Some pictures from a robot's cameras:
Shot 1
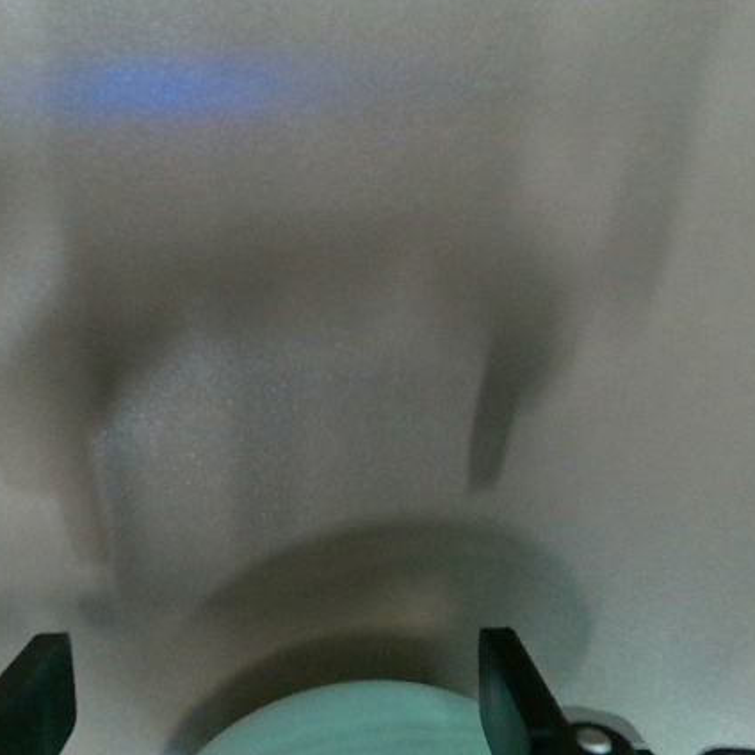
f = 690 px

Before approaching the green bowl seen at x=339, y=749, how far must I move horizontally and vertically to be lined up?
1.4 cm to the right and 1.8 cm down.
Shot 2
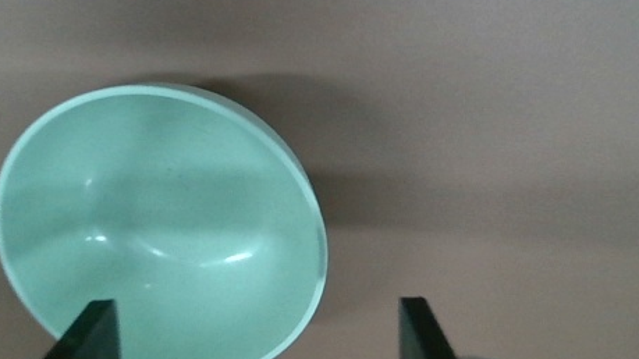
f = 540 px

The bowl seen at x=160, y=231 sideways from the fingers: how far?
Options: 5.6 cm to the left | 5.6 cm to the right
5.6 cm to the left
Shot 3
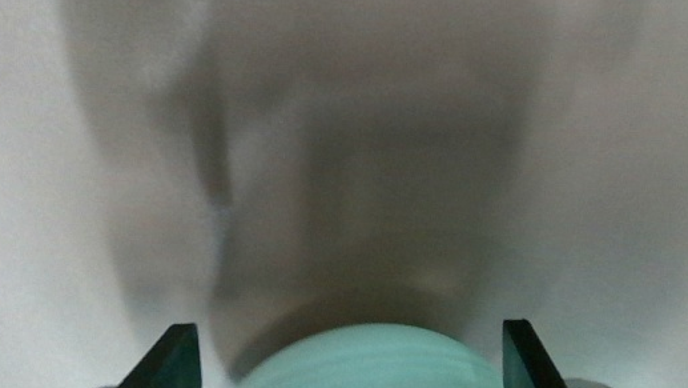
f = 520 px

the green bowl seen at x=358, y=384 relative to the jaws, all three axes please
0.2 cm to the right, 1.0 cm down and 1.6 cm back.
